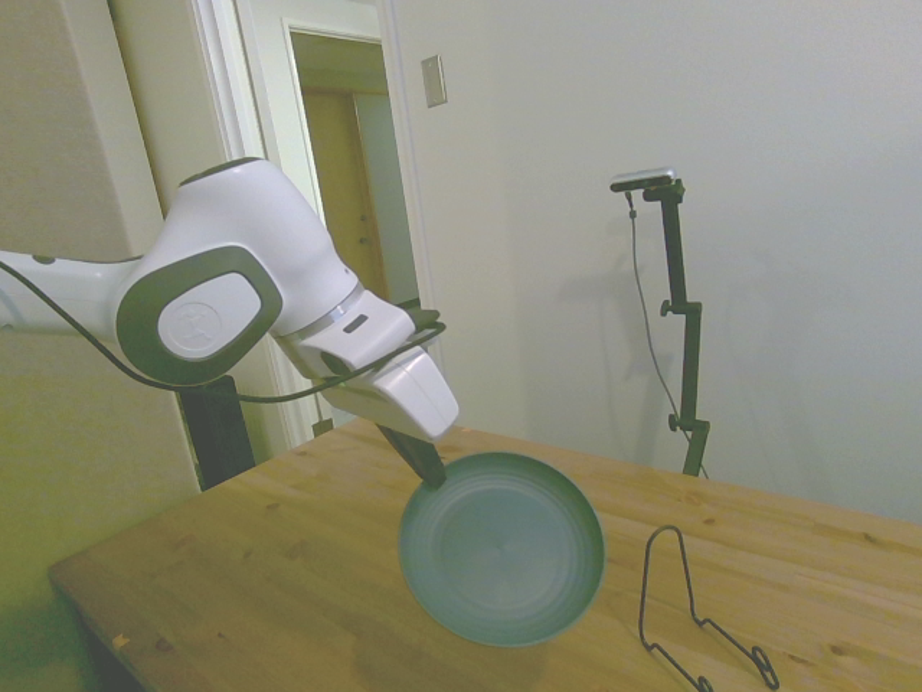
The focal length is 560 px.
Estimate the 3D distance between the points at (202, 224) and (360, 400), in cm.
20.0
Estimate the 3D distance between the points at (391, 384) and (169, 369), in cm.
15.3
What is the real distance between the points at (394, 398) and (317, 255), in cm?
12.5
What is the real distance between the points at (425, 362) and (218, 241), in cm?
17.3
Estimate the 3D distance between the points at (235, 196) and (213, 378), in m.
0.131
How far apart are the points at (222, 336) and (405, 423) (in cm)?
15.8
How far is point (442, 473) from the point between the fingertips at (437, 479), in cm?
1.2
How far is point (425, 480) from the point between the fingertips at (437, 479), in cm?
1.5
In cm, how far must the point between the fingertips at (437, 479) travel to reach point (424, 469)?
3.4
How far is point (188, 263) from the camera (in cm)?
37.9
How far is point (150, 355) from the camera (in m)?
0.374
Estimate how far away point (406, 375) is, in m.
0.431
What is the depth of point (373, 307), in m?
0.456
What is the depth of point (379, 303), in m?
0.464
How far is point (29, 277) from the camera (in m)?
0.421
